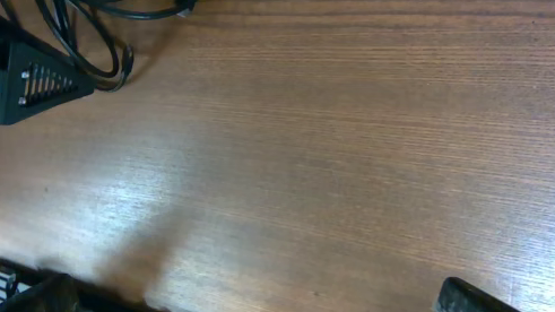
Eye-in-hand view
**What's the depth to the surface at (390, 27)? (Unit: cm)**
I'd say 26.6cm.

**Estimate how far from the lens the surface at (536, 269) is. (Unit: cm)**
26.4cm or so.

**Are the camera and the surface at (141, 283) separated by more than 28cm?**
Yes.

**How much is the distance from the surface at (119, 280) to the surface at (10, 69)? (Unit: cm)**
29.2cm or so.

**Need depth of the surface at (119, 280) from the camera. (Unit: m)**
I'd say 0.443m.

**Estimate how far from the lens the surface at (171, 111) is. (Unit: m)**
Approximately 0.354m.

